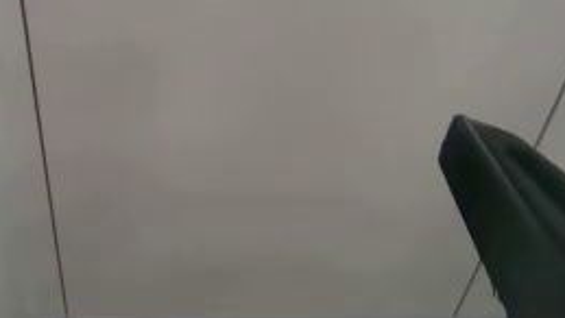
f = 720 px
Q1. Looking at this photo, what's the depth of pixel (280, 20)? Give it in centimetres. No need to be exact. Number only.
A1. 49

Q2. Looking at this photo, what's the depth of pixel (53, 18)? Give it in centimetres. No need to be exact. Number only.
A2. 45

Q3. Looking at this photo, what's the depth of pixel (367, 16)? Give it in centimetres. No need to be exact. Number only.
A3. 50

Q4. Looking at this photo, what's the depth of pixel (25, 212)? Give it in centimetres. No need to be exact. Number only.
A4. 56

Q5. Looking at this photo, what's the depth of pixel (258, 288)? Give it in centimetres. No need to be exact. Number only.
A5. 69

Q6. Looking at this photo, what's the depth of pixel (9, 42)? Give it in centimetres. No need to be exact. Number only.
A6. 45

